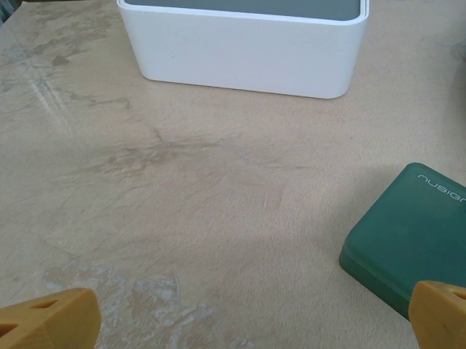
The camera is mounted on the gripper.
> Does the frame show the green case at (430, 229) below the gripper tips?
No
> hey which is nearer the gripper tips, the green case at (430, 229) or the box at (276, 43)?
The green case
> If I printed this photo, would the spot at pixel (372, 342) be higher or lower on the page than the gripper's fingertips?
Lower
